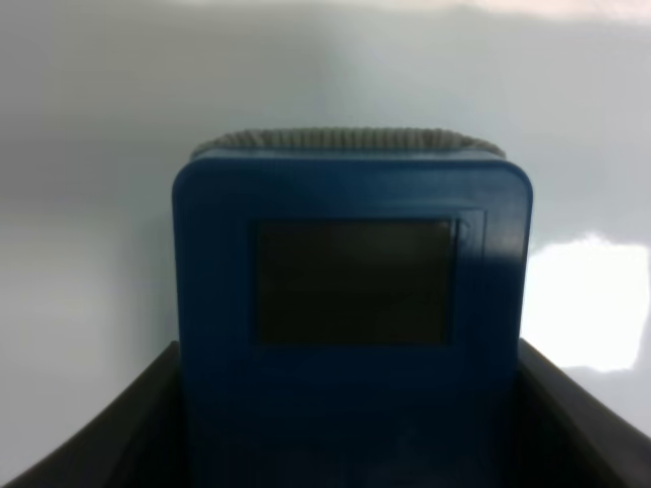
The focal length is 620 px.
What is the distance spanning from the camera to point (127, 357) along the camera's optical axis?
193 millimetres

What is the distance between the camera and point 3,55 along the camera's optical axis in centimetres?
17.5

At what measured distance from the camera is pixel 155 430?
0.099m

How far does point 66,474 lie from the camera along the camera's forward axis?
77 mm

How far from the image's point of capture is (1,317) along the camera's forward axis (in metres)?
0.191

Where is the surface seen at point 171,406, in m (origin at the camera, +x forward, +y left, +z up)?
(0.106, 0.027, -0.027)

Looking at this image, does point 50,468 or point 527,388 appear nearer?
point 50,468

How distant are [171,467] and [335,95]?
114 millimetres

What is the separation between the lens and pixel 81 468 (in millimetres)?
79

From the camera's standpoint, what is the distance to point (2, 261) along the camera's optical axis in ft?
0.615

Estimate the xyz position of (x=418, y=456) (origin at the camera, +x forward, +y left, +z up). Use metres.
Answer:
(0.116, -0.017, -0.040)

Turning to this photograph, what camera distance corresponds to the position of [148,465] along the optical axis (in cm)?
9.4

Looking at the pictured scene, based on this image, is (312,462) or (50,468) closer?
(50,468)

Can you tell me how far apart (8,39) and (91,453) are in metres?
0.139

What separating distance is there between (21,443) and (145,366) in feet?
0.400

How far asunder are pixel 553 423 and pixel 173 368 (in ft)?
0.211

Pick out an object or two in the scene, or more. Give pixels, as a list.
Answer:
- grey ribbed felt strip (346, 139)
